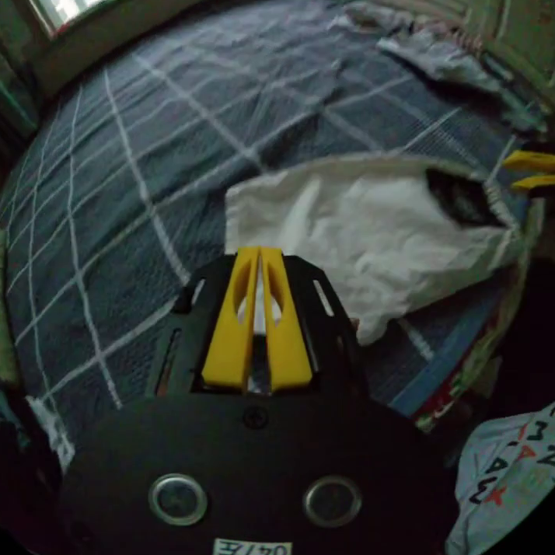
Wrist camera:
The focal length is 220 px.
[INFO] the spot at column 131, row 353 distance from viewpoint (centimeters): 28.0
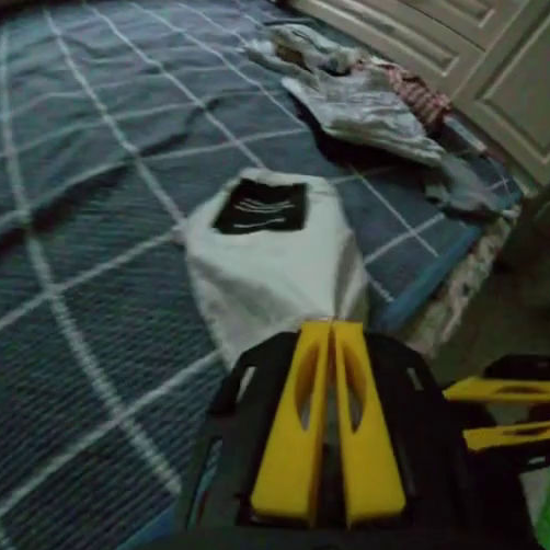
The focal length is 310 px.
[INFO] the spot at column 123, row 536 distance from viewpoint (centimeters): 20.7
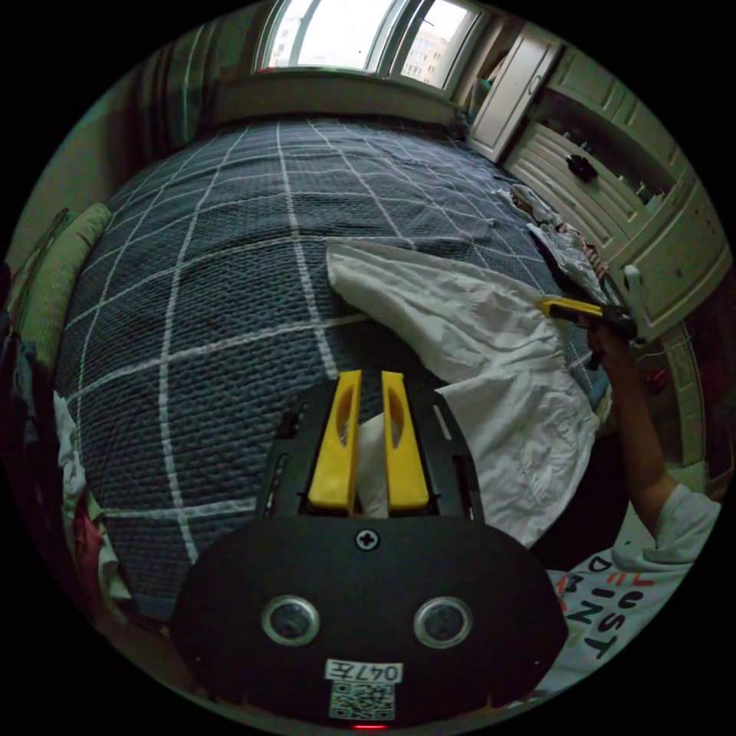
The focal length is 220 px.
[INFO] the spot at column 301, row 324 distance from viewpoint (centimeters): 25.1
